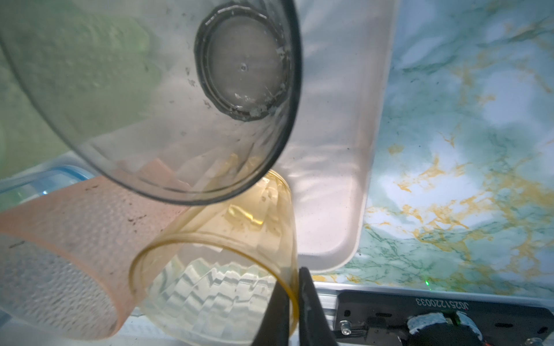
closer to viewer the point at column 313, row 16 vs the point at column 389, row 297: the point at column 313, row 16
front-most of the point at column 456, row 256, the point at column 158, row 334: the point at column 456, row 256
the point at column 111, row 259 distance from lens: 8.6cm
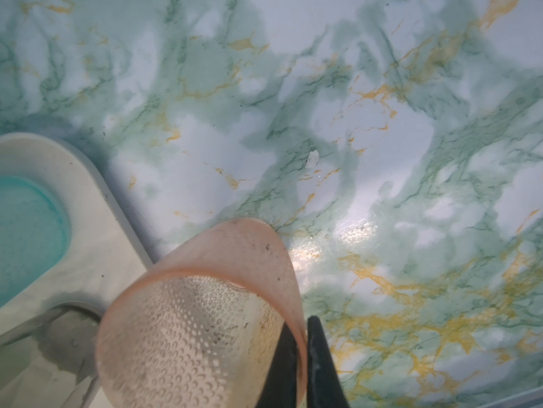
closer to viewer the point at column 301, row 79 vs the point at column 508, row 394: the point at column 301, row 79
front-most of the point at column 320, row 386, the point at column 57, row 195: the point at column 320, row 386
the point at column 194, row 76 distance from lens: 13.5cm
